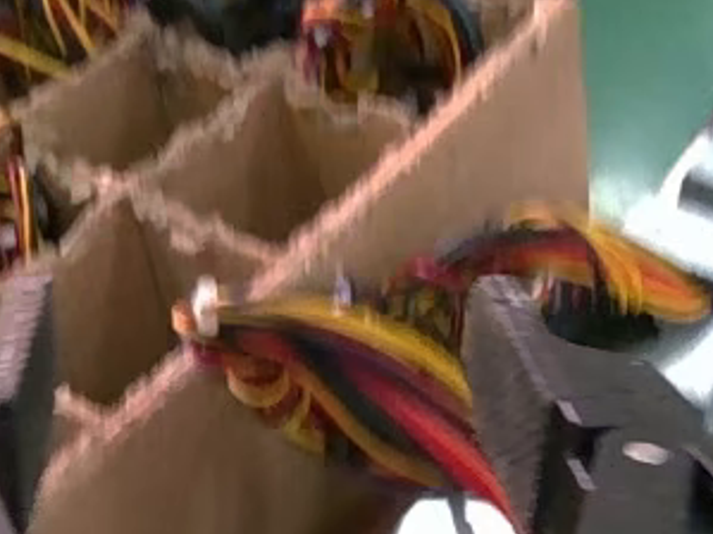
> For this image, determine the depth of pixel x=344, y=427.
Its depth is about 0.293 m.
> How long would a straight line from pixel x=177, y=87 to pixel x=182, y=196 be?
Close to 0.088 m.
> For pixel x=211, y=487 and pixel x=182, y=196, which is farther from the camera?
Probably pixel x=182, y=196.
